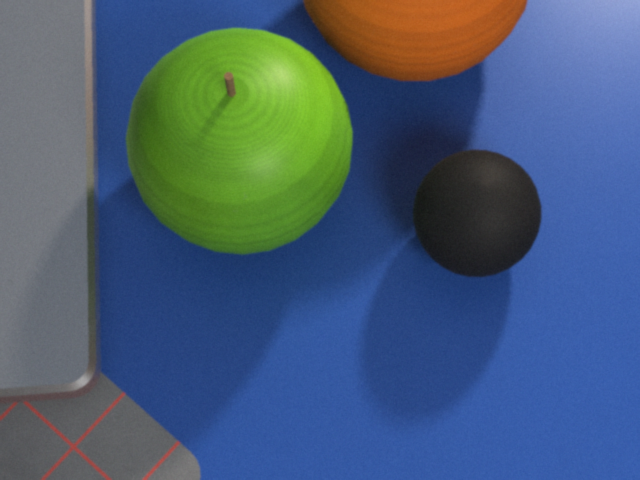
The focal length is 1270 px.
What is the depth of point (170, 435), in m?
0.39
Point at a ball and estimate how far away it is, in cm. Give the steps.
Location: (477, 213)
Edge pixels: (413, 213), (540, 213)
Size in the image = 540 − 413 = 127 px
Actual size ≈ 3.9 cm
Depth = focal length × actual size ÷ size in the image = 1270 × 3.9 ÷ 127 = 39.0 cm
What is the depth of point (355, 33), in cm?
39.3
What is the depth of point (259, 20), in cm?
44.7
